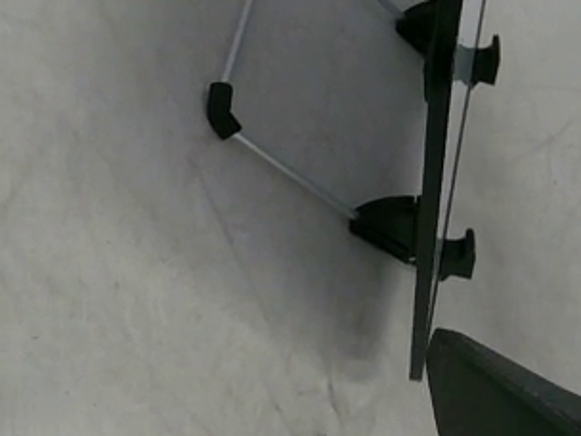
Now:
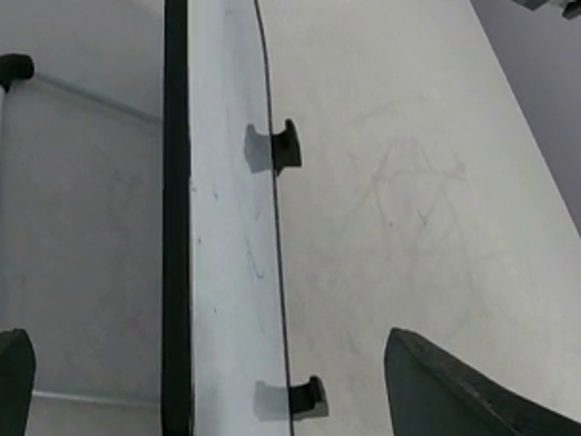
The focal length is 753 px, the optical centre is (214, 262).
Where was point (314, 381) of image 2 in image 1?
[469, 235]
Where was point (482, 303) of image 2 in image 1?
out of view
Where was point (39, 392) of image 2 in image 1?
[248, 147]
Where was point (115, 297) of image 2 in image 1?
[319, 113]
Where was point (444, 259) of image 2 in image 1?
out of view
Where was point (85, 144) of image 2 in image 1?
out of view
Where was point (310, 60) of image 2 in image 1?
[517, 21]
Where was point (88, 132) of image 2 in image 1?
out of view
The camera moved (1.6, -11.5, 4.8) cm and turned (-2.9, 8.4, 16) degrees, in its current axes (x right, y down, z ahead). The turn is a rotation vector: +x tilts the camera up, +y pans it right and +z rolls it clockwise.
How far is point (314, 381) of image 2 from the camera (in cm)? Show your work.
Same point in image 1: (469, 235)
Lens distortion: small
With the camera's turn undone = (469, 235) rotated by (2.9, -8.4, -16) degrees = (332, 147)
Disparity in y = 147 - 381 = -234 px
Pixels from centre = 147 - 262 = -115 px
Depth = (focal length * move down - pixels from centre * move ahead) / disparity = (753 * (-11.5) - (-115) * 4.8) / (-234) = (-8659.5 - (-552)) / (-234) = -8107.5 / (-234) = 34.6 cm
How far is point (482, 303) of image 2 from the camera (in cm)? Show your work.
Same point in image 1: out of view, so can't triangulate
Depth: about 56.9 cm
